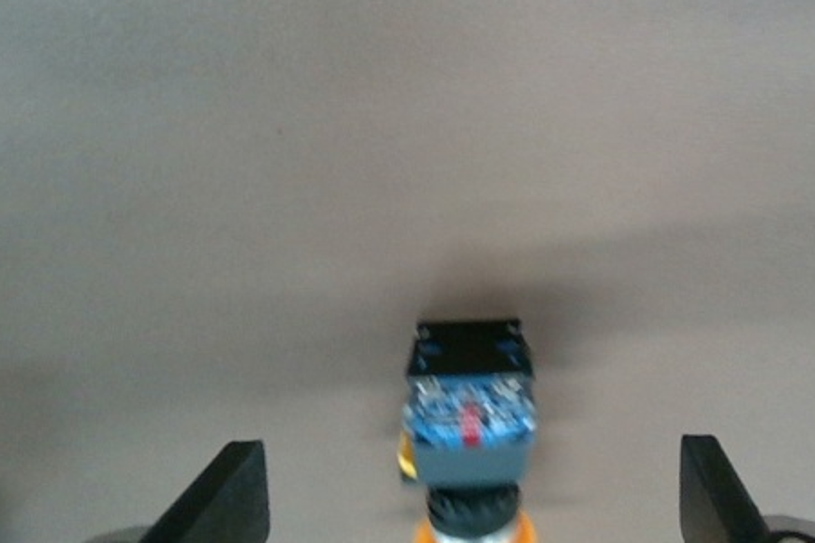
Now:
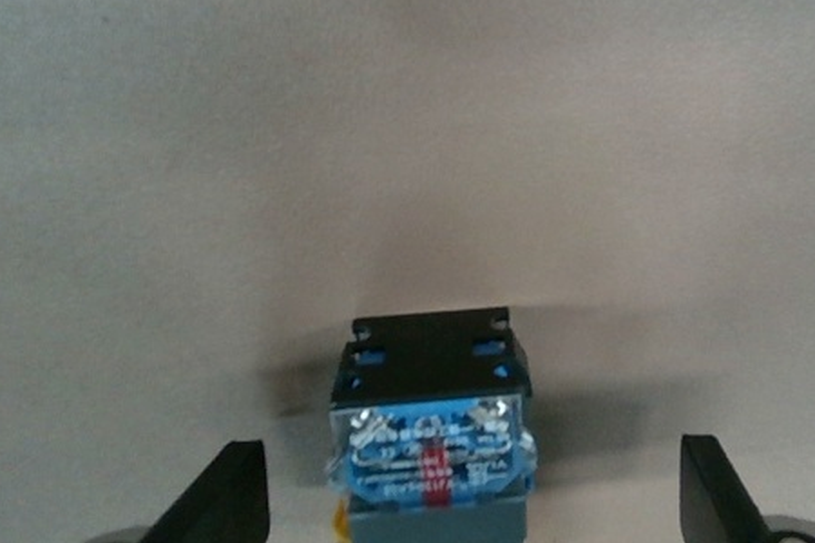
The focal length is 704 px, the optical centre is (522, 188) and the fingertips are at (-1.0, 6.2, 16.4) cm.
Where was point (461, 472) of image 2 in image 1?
[488, 425]
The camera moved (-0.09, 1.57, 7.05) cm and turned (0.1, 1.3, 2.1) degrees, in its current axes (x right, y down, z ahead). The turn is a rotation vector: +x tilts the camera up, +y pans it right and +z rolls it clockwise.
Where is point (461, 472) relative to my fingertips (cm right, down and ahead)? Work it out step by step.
Match in image 1: (488, 425)
Lens distortion: small
With the camera's turn undone = (488, 425) rotated by (-0.1, -1.3, -2.1) degrees = (481, 428)
Shift in y = 428 - 472 = -44 px
Pixels from centre = 428 - 188 = 240 px
Depth = (focal length * move down - pixels from centre * move ahead) / shift = (704 * 1.57 - 240 * 7.05) / (-44) = (1105.28 - 1692) / (-44) = -586.72 / (-44) = 13.3 cm
Right of the camera = (x - centre x) * depth / focal length = (461 - 522) * 13.3 / 704 = -1.2 cm
Down from the camera = (y - centre y) * depth / focal length = (472 - 188) * 13.3 / 704 = 5.4 cm
Offset = (right, down, depth) - fingertips = (-1.2, 5.4, 13.3) - (-1.0, 6.2, 16.4) = (-0.2, -0.8, -3.1) cm
Between the fingers? maybe
